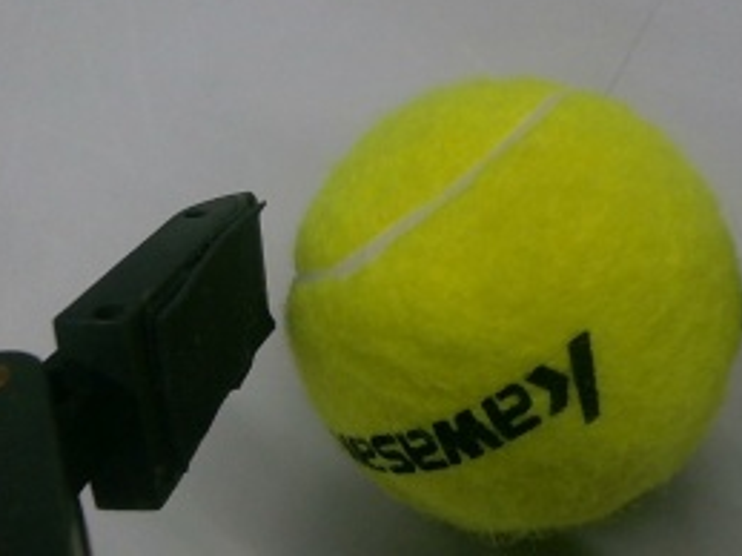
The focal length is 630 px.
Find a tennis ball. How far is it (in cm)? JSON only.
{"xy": [517, 302], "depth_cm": 6.6}
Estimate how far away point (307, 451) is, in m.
0.12
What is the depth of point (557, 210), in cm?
6.8
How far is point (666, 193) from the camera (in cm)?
7.0
